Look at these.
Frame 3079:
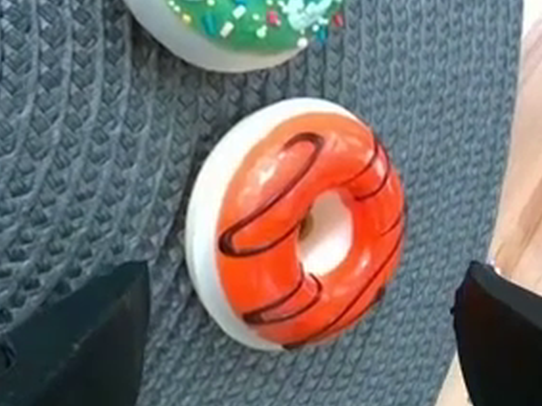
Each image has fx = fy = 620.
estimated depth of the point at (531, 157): 198 millimetres
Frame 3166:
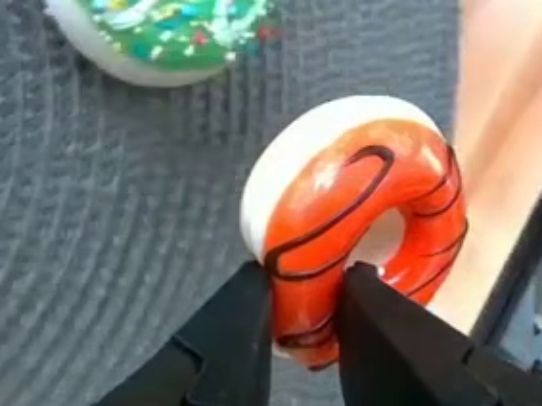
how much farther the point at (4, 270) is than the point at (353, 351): 30 millimetres
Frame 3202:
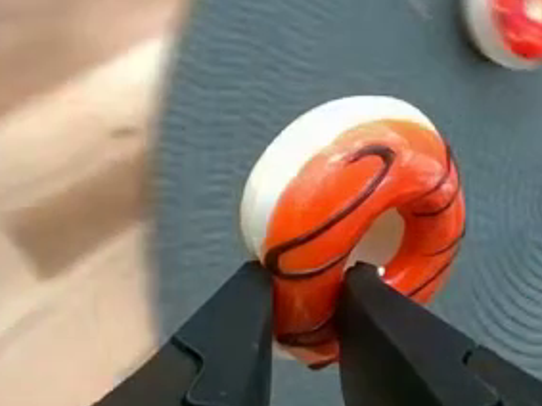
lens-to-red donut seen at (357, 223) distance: 105 millimetres
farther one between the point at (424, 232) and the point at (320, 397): the point at (320, 397)
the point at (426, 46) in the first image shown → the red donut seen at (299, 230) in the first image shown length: 68 millimetres
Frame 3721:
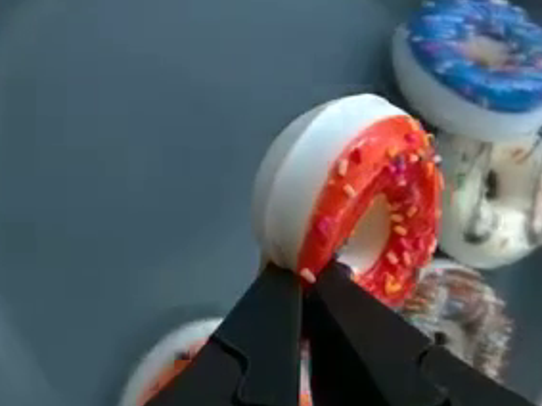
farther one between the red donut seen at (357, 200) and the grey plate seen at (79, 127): the grey plate
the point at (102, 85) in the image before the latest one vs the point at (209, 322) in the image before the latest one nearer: the point at (209, 322) in the image before the latest one
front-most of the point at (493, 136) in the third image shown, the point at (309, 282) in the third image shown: the point at (309, 282) in the third image shown
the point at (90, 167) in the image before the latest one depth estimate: 174 millimetres
